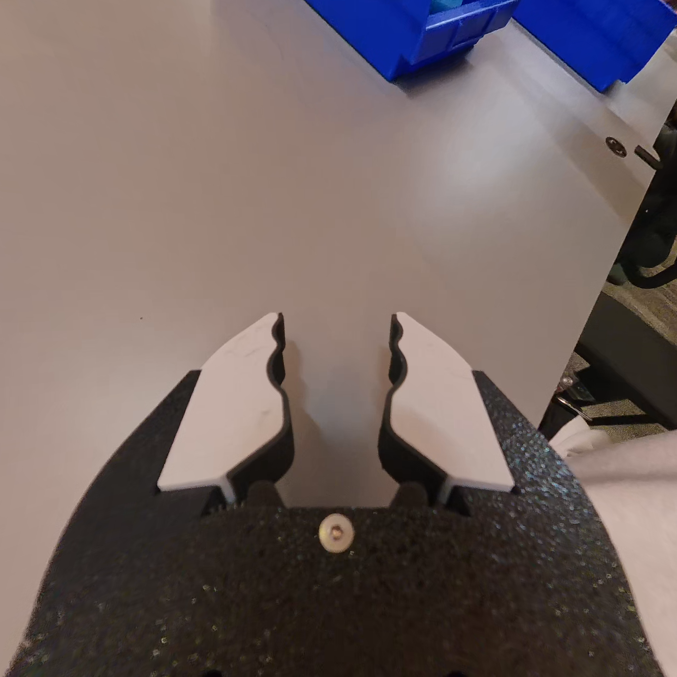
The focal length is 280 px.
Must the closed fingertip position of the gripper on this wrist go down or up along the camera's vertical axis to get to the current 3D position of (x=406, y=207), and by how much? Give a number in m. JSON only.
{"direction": "up", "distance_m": 0.100}

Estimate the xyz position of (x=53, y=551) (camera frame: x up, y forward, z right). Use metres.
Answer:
(-0.089, 0.118, -0.119)

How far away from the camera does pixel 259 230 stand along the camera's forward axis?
0.639 feet

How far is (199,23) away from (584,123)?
463mm

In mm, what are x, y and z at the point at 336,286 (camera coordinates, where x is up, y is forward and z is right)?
(36, 197, -1)

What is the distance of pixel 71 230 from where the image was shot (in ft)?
0.532

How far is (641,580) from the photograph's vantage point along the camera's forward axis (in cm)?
16.4

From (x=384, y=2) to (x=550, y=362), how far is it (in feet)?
1.101

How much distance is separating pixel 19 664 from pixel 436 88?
1.450 ft

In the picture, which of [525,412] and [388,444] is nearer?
[388,444]

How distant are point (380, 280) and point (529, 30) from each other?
0.609 meters

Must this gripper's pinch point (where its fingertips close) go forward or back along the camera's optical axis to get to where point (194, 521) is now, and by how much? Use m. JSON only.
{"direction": "back", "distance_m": 0.089}

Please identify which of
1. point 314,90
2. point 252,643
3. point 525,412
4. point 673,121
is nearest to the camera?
point 252,643

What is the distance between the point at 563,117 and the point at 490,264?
0.297 metres

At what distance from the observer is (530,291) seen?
0.246 m

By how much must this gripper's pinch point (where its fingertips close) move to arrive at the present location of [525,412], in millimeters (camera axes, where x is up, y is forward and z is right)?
(-64, 61, 134)

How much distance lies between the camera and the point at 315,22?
0.946 ft

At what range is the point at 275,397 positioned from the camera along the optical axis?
81 mm

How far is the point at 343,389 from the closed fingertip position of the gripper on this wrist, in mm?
53

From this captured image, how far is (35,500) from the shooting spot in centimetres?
12.2

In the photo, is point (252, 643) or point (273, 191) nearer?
point (252, 643)

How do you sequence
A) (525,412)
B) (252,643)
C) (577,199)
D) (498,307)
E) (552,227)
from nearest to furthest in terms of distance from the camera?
(252,643) < (525,412) < (498,307) < (552,227) < (577,199)

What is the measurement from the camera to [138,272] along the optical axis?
0.164 metres

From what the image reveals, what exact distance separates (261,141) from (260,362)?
20.8cm

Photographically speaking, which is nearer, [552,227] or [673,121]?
[552,227]

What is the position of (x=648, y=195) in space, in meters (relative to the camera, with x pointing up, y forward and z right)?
(0.353, 0.704, 0.768)

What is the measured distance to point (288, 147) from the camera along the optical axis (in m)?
0.226
